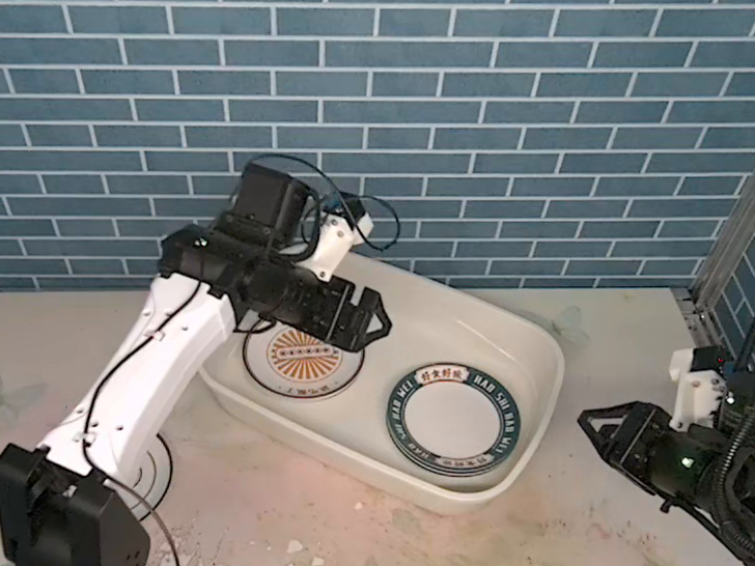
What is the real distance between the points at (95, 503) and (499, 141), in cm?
78.8
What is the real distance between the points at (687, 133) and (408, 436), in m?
0.57
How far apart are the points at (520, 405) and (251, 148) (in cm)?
52.3
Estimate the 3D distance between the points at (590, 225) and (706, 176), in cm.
17.0
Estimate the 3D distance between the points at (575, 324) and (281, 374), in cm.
47.8
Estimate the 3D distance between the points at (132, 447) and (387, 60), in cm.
64.4
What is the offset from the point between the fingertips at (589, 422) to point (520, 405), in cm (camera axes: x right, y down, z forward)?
0.6, 0.0, 28.9
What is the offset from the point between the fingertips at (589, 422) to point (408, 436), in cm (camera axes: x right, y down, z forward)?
-15.9, 3.9, 23.9
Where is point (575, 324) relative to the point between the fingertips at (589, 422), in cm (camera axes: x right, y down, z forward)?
12.7, -12.1, 41.6
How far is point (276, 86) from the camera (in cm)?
99.3
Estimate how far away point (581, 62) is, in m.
0.97
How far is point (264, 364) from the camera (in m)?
1.12
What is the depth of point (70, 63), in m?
0.97
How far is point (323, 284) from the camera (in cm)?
77.0
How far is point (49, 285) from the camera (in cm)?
126.9
